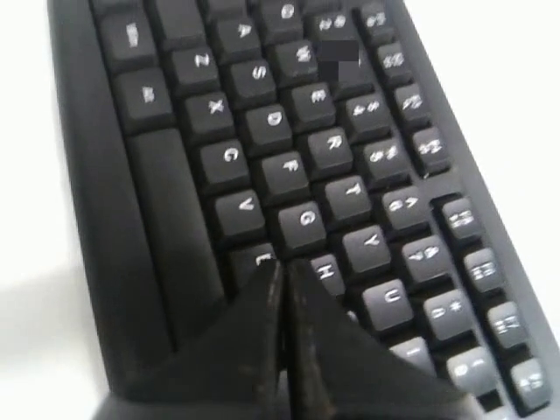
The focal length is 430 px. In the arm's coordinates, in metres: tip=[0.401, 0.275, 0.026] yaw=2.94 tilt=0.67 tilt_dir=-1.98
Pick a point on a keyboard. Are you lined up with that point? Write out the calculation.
Keyboard: at (273, 118)
Spot straight below the gripper: (274, 314)
Error right in the picture ≈ -0.001 m
Error up in the picture ≈ 0.067 m
Picture right, in the arm's axes = (cos(yaw), sin(yaw)) = (cos(2.94), sin(2.94)) = (-0.980, 0.200)
Picture up, in the arm's axes = (-sin(yaw), cos(yaw)) = (-0.200, -0.980)
Move = error right × picture right + error up × picture up = -0.001 × (-0.980, 0.200) + 0.067 × (-0.200, -0.980) = (-0.012, -0.066) m
Target = tip + move = (0.401, 0.275) + (-0.012, -0.066) = (0.389, 0.209) m
Length of the move = √((-0.012)² + (-0.066)²) = 0.067 m
Lined up (within 0.02 m)? 0.067 ≥ 0.02, so no
